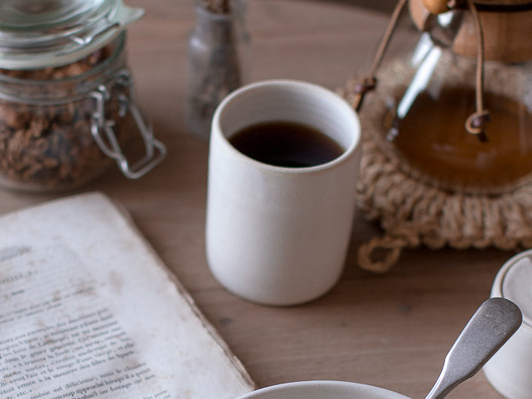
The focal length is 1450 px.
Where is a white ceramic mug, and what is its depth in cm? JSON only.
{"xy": [281, 201], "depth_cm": 69.3}
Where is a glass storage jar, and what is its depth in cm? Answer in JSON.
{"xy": [46, 72], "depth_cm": 74.7}
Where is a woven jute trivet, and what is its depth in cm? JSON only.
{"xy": [473, 212], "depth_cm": 77.1}
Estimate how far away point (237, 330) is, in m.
0.729
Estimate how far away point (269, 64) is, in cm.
89.1
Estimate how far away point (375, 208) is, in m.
0.780
